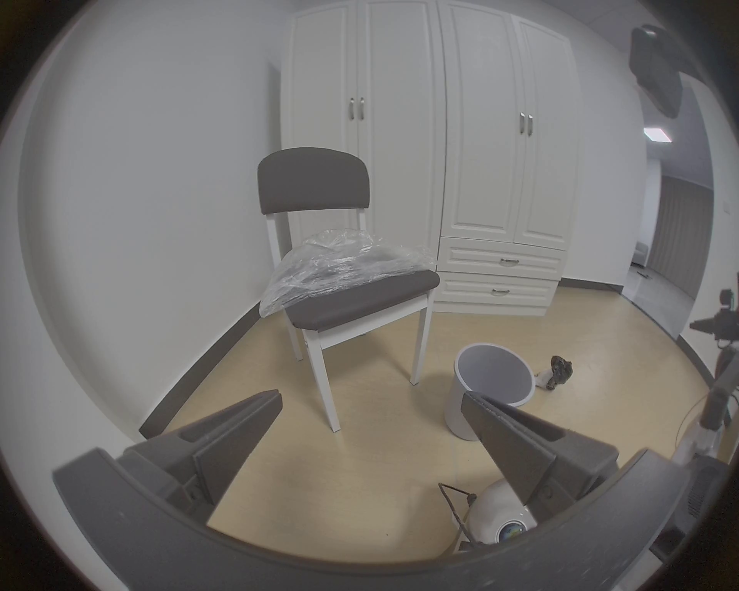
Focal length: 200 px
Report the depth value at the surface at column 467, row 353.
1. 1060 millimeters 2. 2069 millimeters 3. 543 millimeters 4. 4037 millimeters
3.
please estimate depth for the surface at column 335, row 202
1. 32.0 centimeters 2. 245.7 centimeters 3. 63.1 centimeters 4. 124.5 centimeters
3.
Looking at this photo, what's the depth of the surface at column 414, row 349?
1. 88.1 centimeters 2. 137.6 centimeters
1.
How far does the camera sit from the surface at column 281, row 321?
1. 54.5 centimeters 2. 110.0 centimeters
2.
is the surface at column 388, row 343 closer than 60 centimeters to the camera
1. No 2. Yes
1.
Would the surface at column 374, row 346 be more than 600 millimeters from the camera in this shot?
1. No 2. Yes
2.
